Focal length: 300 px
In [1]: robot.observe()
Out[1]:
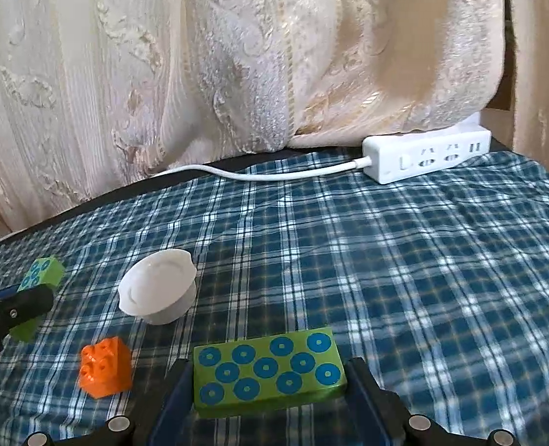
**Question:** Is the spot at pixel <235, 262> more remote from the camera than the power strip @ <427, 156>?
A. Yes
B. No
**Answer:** B. No

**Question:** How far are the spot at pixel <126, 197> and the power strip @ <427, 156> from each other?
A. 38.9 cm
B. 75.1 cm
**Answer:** A. 38.9 cm

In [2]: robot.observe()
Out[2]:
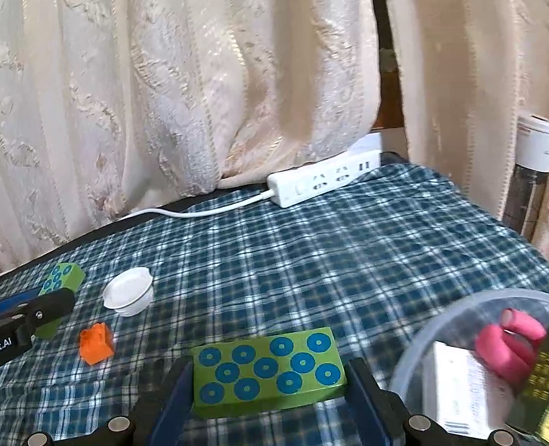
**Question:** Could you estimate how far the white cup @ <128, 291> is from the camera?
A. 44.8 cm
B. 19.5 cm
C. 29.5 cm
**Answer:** C. 29.5 cm

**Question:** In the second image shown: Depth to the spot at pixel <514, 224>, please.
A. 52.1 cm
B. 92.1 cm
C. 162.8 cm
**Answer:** A. 52.1 cm

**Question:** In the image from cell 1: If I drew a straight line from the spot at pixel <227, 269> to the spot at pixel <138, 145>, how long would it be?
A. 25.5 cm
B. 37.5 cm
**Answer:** A. 25.5 cm

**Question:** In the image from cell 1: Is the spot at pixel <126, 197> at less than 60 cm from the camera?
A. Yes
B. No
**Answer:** A. Yes

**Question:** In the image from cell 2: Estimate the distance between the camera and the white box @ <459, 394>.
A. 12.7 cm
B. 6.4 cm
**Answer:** A. 12.7 cm

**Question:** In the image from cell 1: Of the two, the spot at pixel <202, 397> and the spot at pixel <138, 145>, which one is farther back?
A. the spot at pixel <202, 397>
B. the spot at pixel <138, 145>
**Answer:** B. the spot at pixel <138, 145>

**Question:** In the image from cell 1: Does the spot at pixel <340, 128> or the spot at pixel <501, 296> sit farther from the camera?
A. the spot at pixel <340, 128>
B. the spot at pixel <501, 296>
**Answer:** A. the spot at pixel <340, 128>

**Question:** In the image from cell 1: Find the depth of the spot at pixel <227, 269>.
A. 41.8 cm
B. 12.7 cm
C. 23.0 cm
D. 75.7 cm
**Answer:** C. 23.0 cm

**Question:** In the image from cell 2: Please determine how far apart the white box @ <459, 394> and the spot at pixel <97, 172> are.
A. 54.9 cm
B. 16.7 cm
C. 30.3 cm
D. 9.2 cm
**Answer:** A. 54.9 cm

